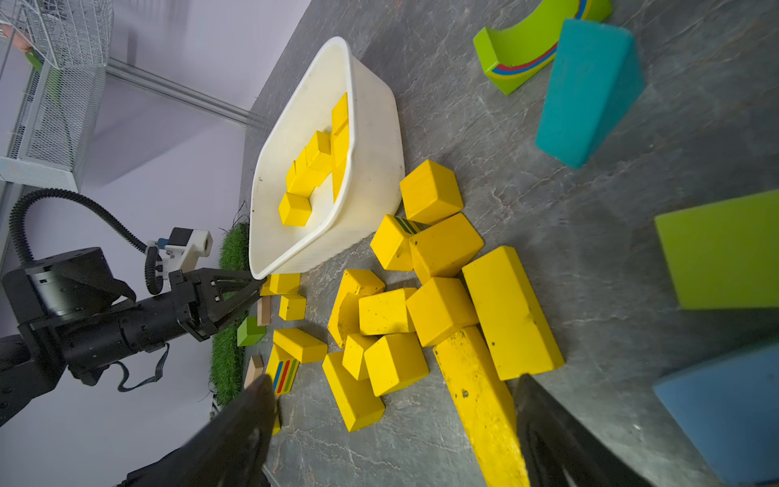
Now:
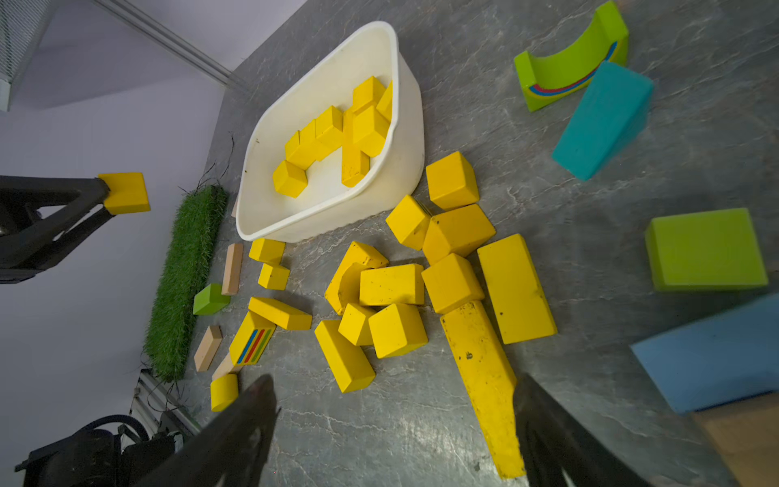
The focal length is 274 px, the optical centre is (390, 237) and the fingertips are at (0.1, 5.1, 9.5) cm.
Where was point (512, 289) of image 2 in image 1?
[501, 314]
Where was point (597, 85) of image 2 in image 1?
[564, 50]
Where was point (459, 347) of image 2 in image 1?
[454, 383]
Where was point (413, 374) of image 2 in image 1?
[419, 408]
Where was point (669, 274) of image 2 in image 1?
[685, 291]
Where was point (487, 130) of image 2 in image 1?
[464, 126]
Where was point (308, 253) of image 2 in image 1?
[318, 280]
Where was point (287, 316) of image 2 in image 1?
[301, 349]
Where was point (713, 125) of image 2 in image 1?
[743, 63]
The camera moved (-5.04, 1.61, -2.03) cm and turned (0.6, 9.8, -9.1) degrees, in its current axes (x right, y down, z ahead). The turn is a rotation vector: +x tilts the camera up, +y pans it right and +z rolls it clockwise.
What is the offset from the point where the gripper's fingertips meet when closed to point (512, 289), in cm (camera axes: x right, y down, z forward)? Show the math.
In image 1: (501, 314)
Lens distortion: small
Corrected for the turn = (501, 314) rotated by (-0.6, -9.8, 9.1) degrees = (437, 326)
Parallax in x = 437 - 512 = -75 px
Pixels from centre = 437 - 390 = 47 px
Depth = (focal length * move right - pixels from centre * move ahead) / parallax = (274 * (-5.04) - 47 * (-2.03)) / (-75) = (-1380.96 - (-95.41)) / (-75) = -1285.55 / (-75) = 17.1 cm
Right of the camera = (x - centre x) * depth / focal length = (512 - 390) * 17.1 / 274 = 7.6 cm
Down from the camera = (y - centre y) * depth / focal length = (289 - 237) * 17.1 / 274 = 3.2 cm
Offset = (right, down, depth) - fingertips = (7.6, 3.2, 17.1) - (0.1, 5.1, 9.5) = (7.5, -1.9, 7.6) cm
Between the fingers? no
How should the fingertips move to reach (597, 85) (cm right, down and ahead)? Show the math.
In image 1: (564, 50)
Lens distortion: small
Corrected for the turn = (564, 50) rotated by (-0.6, -9.8, 9.1) degrees = (527, 95)
Parallax in x = 527 - 597 = -70 px
Pixels from centre = 527 - 390 = 137 px
Depth = (focal length * move right - pixels from centre * move ahead) / parallax = (274 * (-5.04) - 137 * (-2.03)) / (-70) = (-1380.96 - (-278.11)) / (-70) = -1102.85 / (-70) = 15.8 cm
Right of the camera ~ 11.9 cm
Down from the camera ~ -8.2 cm
Offset = (right, down, depth) - fingertips = (11.9, -8.2, 15.8) - (0.1, 5.1, 9.5) = (11.8, -13.3, 6.3) cm
Between the fingers? no
